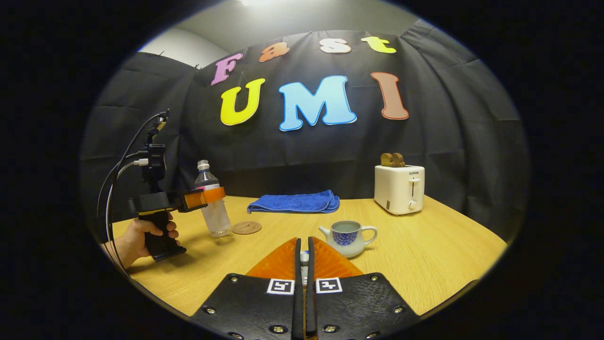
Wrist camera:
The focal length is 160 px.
1. What is the distance between the camera and the spot at pixel (318, 82)?
Roughly 0.620 metres.
2. Quick one: depth of the spot at pixel (227, 230)?
It's 0.316 metres away.
3. For this image, determine the depth of the spot at pixel (414, 110).
0.526 metres.
4. Can you tell how much farther the camera is from the spot at pixel (318, 77) than from the spot at pixel (196, 231)?
0.264 metres farther.
5. What's the z-distance of the spot at pixel (184, 183) from the camera?
Looks like 0.748 metres.
6. Measure the straight-line distance from the spot at pixel (318, 82) to the spot at pixel (196, 231).
It comes to 0.865 metres.
7. Please report the distance between the lens and the spot at pixel (418, 101).
Looks like 0.511 metres.
